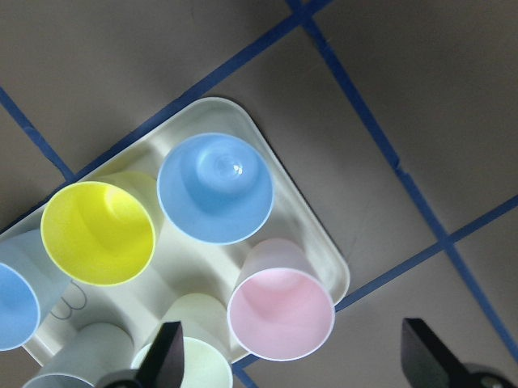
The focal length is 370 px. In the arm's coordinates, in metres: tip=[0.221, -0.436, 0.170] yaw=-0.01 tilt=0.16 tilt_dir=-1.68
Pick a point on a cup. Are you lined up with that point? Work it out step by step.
Cup: pixel (33, 284)
Spot straight below the gripper: (278, 211)
Offset right in the picture ~ -0.168 m
Offset up in the picture ~ -0.026 m
Picture right, in the arm's axes = (cos(yaw), sin(yaw)) = (cos(-0.01), sin(-0.01)) = (1.000, -0.010)
Picture up, in the arm's axes = (-sin(yaw), cos(yaw)) = (0.010, 1.000)
Move = offset right * picture right + offset up * picture up = -0.168 * (1.000, -0.010) + (-0.026) * (0.010, 1.000) = (-0.168, -0.024) m
New position = tip + move = (0.221, -0.436) + (-0.168, -0.024) = (0.053, -0.460) m
Distance to move = sqrt((-0.168)**2 + (-0.024)**2) = 0.170 m
Lined up (within 0.02 m)? 0.170 >= 0.02, so no
